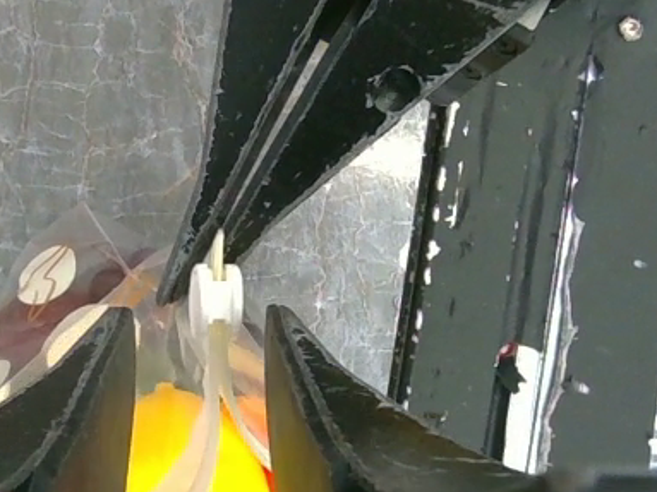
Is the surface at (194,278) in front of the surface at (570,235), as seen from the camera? Yes.
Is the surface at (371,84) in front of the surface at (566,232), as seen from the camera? Yes.
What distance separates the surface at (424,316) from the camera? The surface at (424,316) sits about 14.1 inches away.
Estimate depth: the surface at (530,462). 14.2 inches.
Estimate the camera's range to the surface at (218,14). The surface at (218,14) sits about 13.8 inches away.
